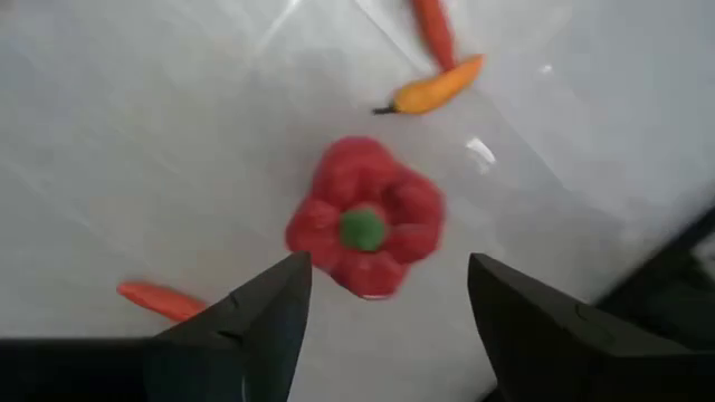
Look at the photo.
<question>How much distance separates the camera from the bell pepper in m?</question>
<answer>around 0.152 m</answer>
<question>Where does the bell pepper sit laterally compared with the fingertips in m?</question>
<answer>left 0.008 m</answer>
